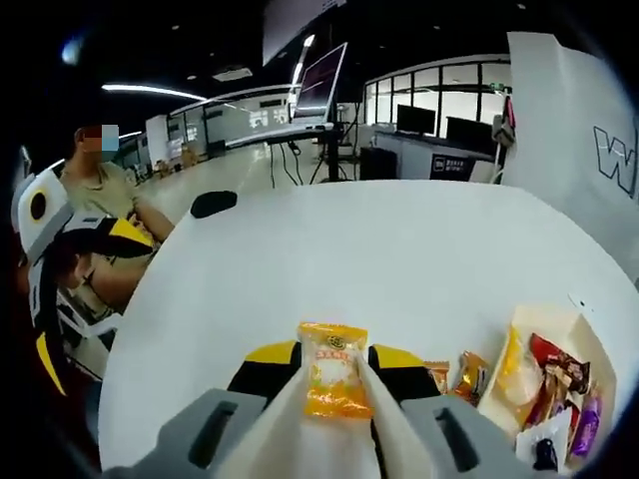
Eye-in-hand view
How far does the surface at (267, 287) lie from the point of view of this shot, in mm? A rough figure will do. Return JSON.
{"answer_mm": 200}
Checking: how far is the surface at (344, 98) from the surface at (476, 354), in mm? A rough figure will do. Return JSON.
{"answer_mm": 2474}
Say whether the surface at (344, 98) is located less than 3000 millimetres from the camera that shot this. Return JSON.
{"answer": true}
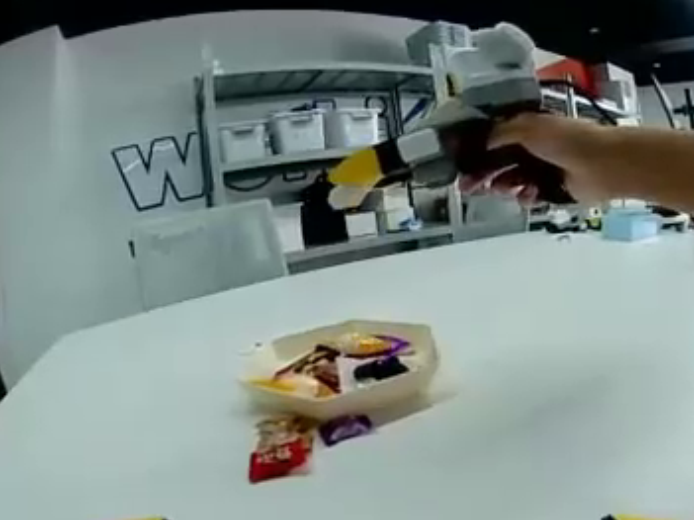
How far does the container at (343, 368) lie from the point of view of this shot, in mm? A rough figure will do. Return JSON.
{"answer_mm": 383}
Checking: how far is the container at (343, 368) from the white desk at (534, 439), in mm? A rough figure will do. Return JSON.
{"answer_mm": 188}
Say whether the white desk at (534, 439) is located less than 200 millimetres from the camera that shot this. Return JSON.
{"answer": false}
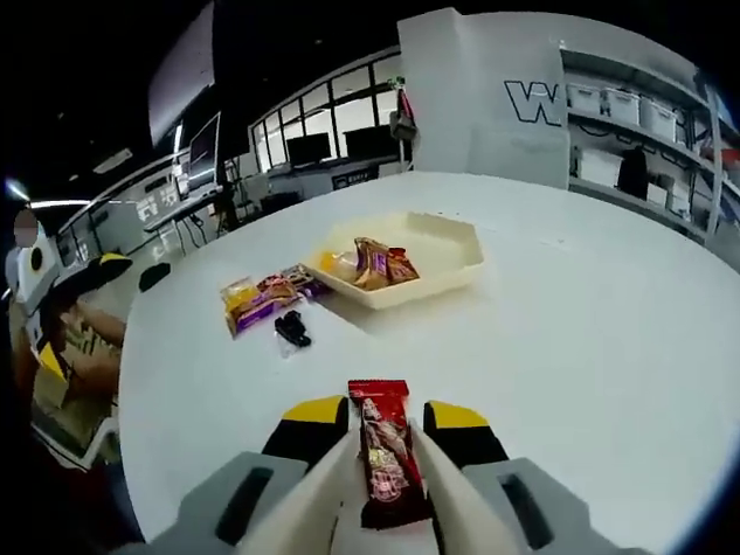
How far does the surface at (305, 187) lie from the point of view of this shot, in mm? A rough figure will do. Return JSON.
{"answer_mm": 2337}
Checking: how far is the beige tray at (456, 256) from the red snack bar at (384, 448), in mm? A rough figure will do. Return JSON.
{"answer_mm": 242}
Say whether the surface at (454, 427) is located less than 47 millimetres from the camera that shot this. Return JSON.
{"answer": false}
